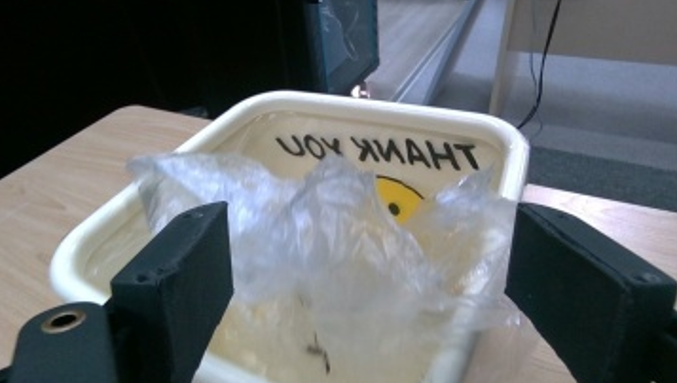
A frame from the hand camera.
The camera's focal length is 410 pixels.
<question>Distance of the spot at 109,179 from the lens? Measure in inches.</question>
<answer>17.8 inches</answer>
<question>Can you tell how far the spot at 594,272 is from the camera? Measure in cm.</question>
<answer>7.1 centimetres</answer>
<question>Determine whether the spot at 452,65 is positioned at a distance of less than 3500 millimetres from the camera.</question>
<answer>yes</answer>
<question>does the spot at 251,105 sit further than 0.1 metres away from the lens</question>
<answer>yes</answer>
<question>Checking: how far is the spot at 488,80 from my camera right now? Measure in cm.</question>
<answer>195.6 centimetres</answer>
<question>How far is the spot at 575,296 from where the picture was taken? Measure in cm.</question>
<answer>7.6 centimetres</answer>
